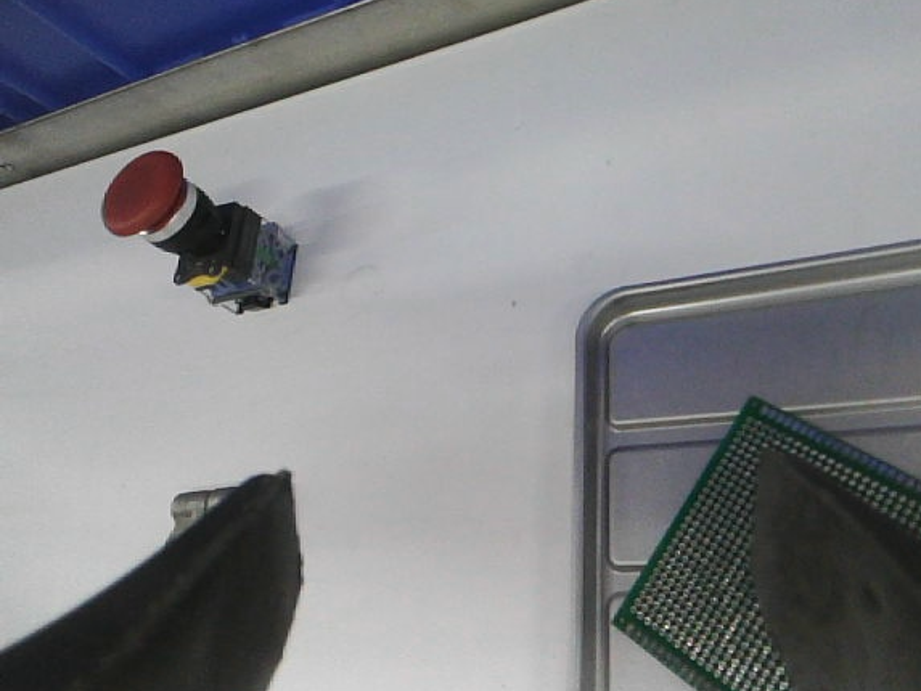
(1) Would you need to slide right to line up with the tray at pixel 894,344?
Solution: yes
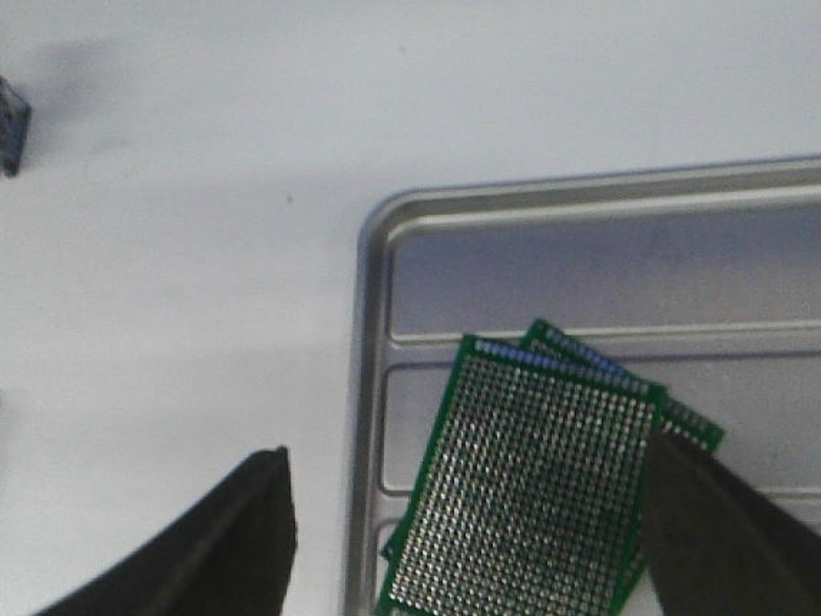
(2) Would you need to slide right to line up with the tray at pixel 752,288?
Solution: yes
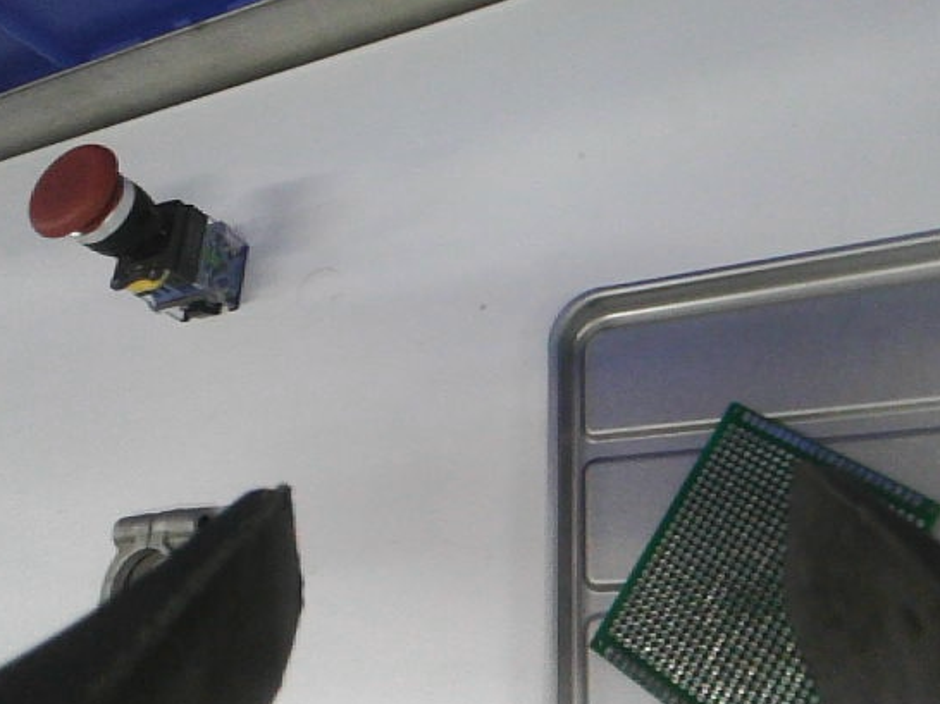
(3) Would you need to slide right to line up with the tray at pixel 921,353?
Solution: yes
